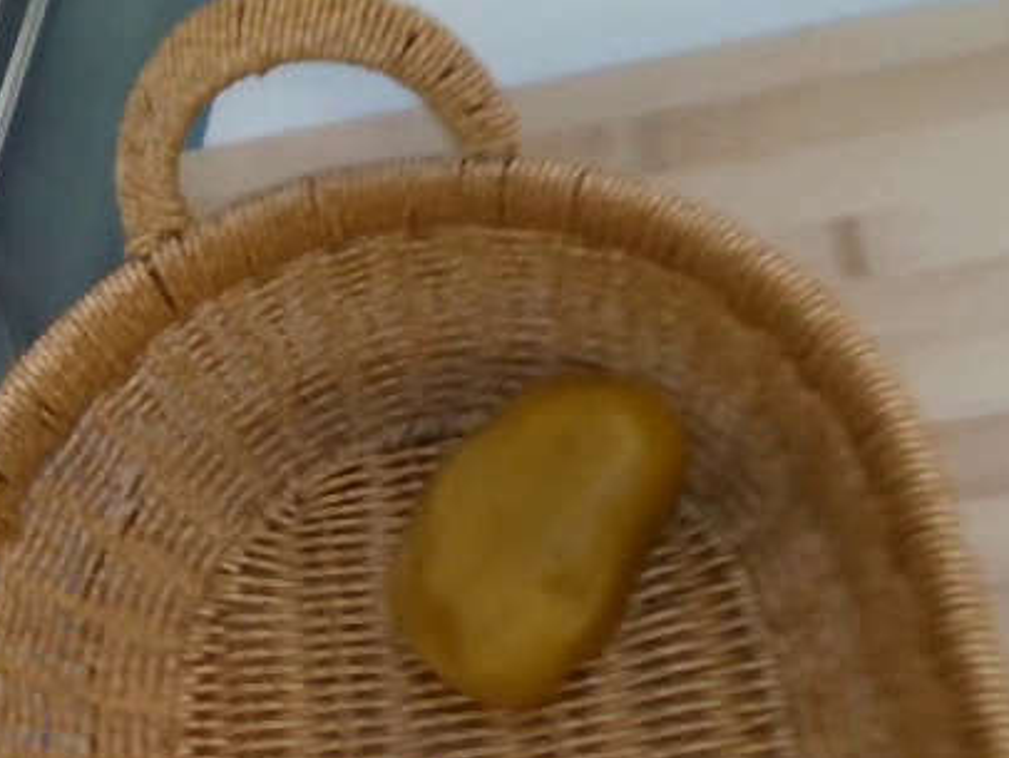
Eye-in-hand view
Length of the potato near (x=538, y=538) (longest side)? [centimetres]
It's 9.0 centimetres long.

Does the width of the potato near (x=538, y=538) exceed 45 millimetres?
yes

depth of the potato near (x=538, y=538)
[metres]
Somewhere near 0.370 metres.

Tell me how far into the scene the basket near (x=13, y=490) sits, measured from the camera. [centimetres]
40.6 centimetres or so.

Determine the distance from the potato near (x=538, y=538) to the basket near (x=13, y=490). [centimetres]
Roughly 14.5 centimetres.

